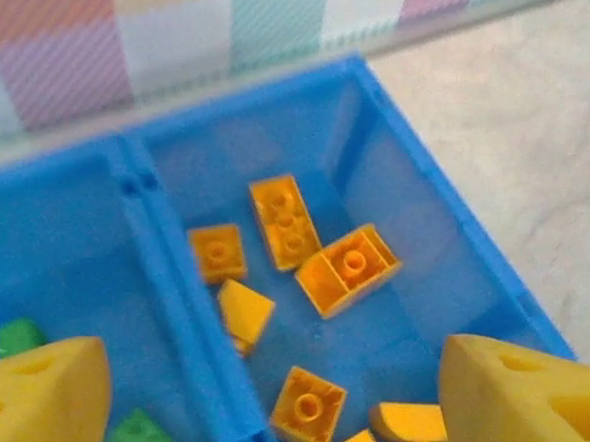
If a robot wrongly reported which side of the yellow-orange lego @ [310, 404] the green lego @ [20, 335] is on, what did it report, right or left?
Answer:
Right.
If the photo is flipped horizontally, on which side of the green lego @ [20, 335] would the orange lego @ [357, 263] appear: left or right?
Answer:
Left.
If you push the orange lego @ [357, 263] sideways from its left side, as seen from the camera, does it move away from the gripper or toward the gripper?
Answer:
Away from the gripper.
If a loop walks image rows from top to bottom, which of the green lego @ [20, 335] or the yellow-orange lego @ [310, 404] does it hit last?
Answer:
The yellow-orange lego.
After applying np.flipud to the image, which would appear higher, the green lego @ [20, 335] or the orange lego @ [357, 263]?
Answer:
The green lego.
